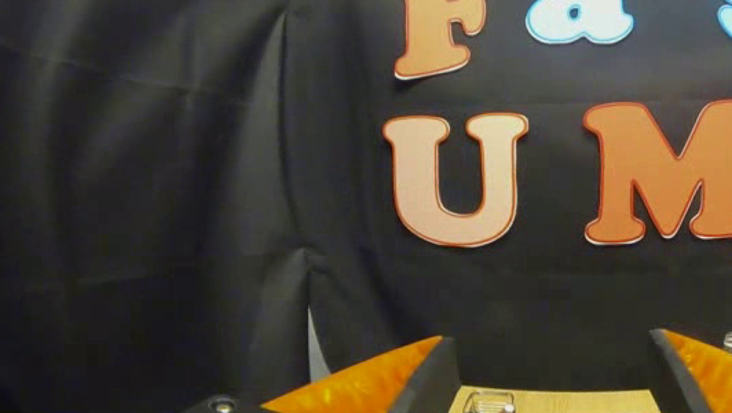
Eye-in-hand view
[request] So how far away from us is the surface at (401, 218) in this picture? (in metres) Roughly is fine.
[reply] About 0.93 metres.
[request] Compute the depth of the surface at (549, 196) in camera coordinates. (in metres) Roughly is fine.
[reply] About 0.76 metres.
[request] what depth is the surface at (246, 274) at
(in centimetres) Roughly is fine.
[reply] About 93 centimetres.
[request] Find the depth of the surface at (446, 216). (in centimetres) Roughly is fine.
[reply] About 87 centimetres.
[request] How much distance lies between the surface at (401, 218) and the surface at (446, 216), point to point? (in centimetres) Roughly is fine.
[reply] About 10 centimetres.
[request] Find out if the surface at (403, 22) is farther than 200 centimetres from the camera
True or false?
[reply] False.
